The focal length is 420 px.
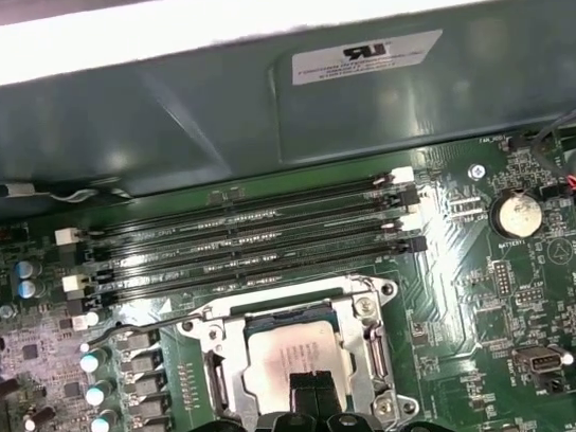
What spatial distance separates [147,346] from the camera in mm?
186

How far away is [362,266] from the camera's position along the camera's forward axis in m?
0.20

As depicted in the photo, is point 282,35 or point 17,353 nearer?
point 282,35

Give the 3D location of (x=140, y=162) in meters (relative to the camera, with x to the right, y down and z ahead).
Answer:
(-0.052, -0.019, 0.149)

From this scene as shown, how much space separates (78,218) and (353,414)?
5.94 inches

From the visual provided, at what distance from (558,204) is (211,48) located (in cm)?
20.3

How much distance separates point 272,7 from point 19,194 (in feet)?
0.47

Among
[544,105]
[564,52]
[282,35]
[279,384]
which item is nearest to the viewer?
[282,35]

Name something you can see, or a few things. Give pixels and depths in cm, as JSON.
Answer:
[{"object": "green circuit board", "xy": [501, 306], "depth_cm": 19.5}, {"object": "cpu cover", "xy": [375, 349], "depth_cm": 18.7}]

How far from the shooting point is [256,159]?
170 mm

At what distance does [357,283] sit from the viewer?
0.19 meters

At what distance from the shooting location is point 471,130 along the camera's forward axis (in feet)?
0.59

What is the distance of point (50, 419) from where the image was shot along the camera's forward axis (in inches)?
7.45

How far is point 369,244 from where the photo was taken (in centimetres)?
19.4

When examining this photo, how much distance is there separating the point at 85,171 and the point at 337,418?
0.12 metres

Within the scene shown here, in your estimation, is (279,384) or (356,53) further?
(279,384)

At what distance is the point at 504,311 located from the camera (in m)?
0.20

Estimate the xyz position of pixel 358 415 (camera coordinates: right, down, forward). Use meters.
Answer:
(0.020, 0.056, 0.115)
